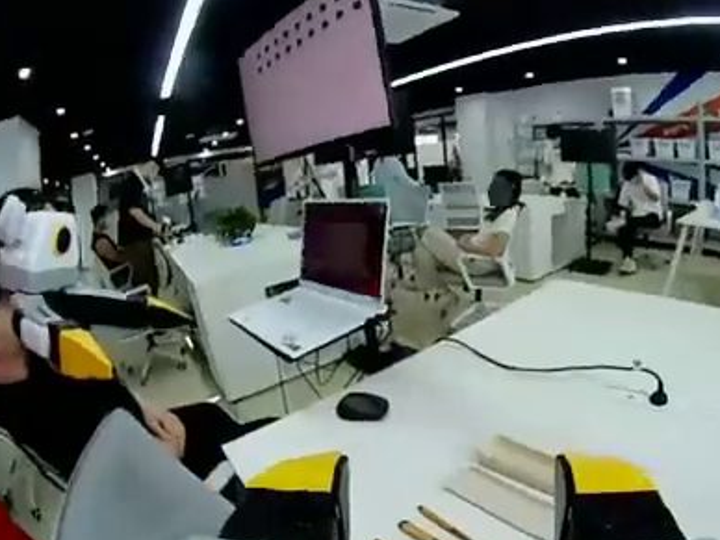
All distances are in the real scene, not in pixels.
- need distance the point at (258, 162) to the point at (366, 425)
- 81.2 centimetres
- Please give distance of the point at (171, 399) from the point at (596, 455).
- 249.3 centimetres
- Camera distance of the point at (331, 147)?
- 82.9 centimetres
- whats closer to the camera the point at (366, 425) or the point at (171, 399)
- The point at (366, 425)
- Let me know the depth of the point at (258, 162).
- 112.0 centimetres
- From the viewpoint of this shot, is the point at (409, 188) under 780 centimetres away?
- Yes
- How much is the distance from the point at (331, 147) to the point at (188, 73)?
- 429.0 centimetres
